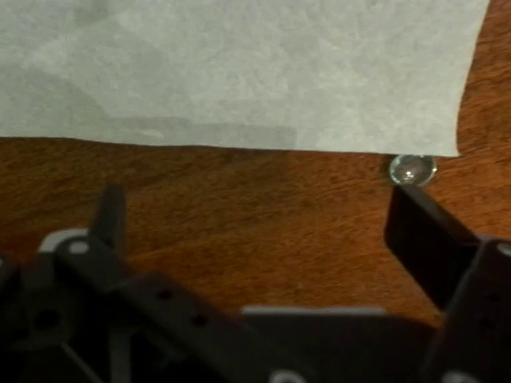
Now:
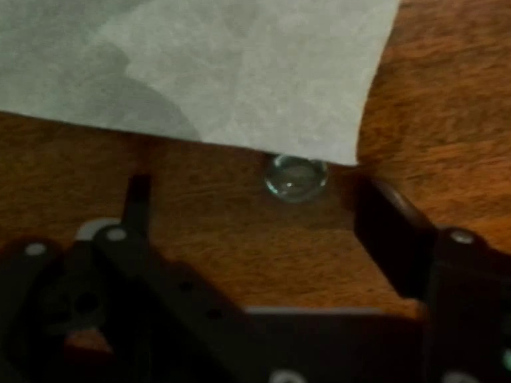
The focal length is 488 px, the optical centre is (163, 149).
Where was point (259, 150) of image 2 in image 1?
[384, 153]
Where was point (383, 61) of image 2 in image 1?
[469, 81]
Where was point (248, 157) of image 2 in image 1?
[375, 159]
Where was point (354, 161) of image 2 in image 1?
[456, 153]
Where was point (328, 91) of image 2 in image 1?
[431, 106]
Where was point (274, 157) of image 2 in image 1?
[395, 157]
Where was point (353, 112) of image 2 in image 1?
[451, 118]
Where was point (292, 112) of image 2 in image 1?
[406, 124]
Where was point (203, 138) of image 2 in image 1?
[341, 149]
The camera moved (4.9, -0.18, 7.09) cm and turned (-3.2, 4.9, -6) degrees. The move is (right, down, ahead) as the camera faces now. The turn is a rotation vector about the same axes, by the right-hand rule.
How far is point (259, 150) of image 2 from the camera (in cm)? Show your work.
Match in image 1: (384, 153)
Lens distortion: small
Corrected for the turn = (384, 153) rotated by (3.2, -4.9, 6) degrees = (335, 146)
Disparity in x = 335 − 259 = 76 px
Pixels from centre = 335 − 163 = 172 px
Depth = (focal length × move right − pixels from centre × move ahead) ÷ disparity = (488 × 4.9 − 172 × 7.09) ÷ 76 = (2391.2 − 1219.48) ÷ 76 = 1171.72 ÷ 76 = 15.4 cm
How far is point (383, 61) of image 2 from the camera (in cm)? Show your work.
Match in image 1: (469, 81)
Lens distortion: small
Corrected for the turn = (469, 81) rotated by (3.2, -4.9, 6) degrees = (422, 86)
Disparity in x = 422 − 383 = 39 px
Pixels from centre = 422 − 163 = 259 px
Depth = (focal length × move right − pixels from centre × move ahead) ÷ disparity = (488 × 4.9 − 259 × 7.09) ÷ 39 = (2391.2 − 1836.31) ÷ 39 = 554.89 ÷ 39 = 14.2 cm
